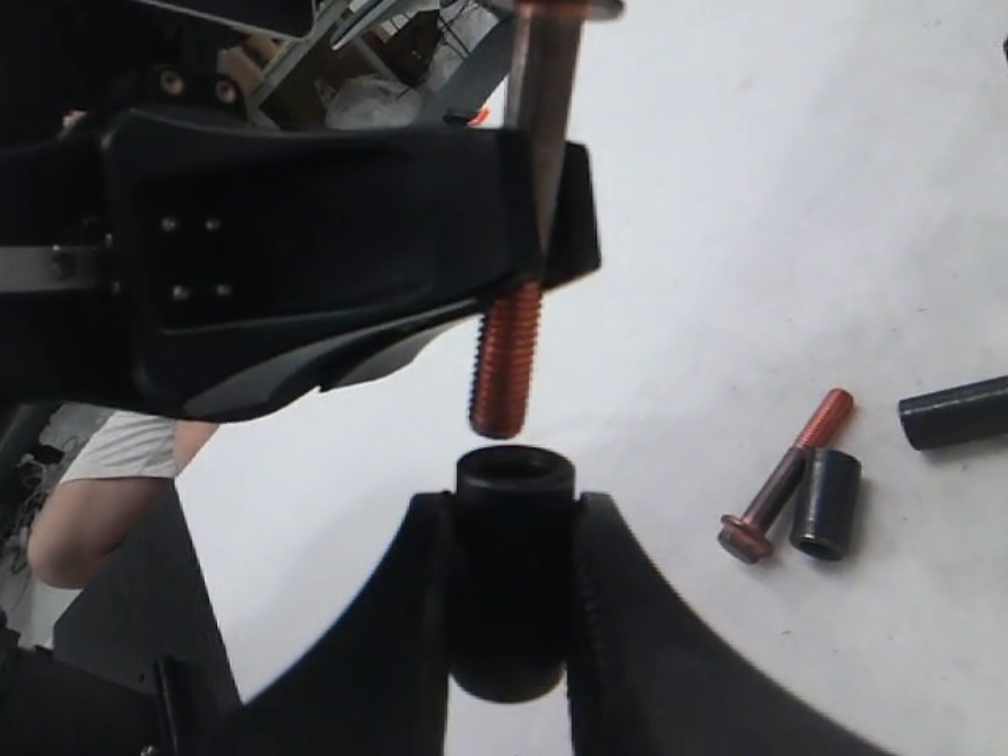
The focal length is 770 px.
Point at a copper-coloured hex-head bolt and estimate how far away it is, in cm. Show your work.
Pixel: (744, 539)
Opposite edges: (735, 555), (824, 399)
Span in pixels = √((824 − 735)² + (555 − 399)²) = 180 px
True span ≈ 6.9 cm
Depth = focal length × true span ÷ span in pixels = 770 × 6.9 ÷ 180 = 29.5 cm
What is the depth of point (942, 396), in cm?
25.6
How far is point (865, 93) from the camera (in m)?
0.394
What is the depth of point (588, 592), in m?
0.089
